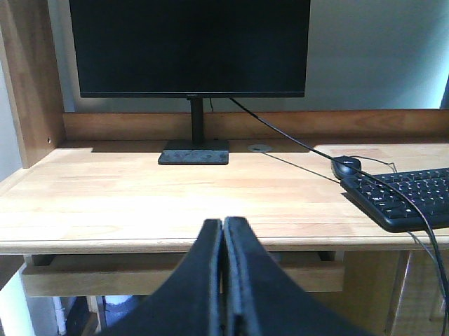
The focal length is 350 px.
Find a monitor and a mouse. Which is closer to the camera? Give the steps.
Monitor: pixel (189, 49), depth ~ 79.6 cm
Mouse: pixel (346, 166), depth ~ 71.0 cm
Compare the depths: 71.0 < 79.6
Closer: mouse
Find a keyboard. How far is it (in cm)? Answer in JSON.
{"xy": [392, 209], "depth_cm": 57.3}
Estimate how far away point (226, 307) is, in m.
0.08
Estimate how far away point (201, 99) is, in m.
0.93
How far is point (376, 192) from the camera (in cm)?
62.3
